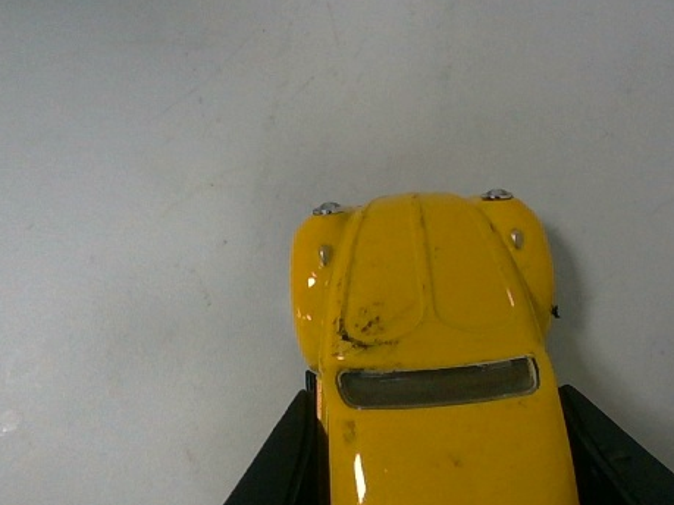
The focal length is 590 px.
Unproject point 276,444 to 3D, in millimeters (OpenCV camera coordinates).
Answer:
(-9, 28, 85)

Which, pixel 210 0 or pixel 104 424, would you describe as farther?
pixel 210 0

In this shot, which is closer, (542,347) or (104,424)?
(542,347)

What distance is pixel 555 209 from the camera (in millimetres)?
128

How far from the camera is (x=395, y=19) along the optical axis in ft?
0.478

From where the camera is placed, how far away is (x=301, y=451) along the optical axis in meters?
0.084

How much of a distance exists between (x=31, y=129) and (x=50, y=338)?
0.166 feet

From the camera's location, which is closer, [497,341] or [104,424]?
[497,341]

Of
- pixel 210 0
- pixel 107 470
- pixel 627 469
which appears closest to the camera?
pixel 627 469

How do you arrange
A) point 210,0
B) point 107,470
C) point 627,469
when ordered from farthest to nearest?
point 210,0 > point 107,470 > point 627,469

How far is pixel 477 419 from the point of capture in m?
0.078

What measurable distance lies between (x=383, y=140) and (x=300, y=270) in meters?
0.047

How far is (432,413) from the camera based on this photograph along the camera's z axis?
0.079 meters

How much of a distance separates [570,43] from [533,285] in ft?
0.247

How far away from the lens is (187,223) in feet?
0.427

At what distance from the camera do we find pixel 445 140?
0.134 meters

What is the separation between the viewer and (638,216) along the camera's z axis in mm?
126

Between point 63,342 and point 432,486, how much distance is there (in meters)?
0.087

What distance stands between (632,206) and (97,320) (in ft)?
0.389

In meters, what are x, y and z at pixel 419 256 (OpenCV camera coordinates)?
(0.013, 0.001, 0.094)

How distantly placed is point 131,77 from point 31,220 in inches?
1.61

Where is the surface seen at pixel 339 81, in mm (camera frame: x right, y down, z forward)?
(1, -40, 140)

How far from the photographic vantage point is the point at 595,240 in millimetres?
125
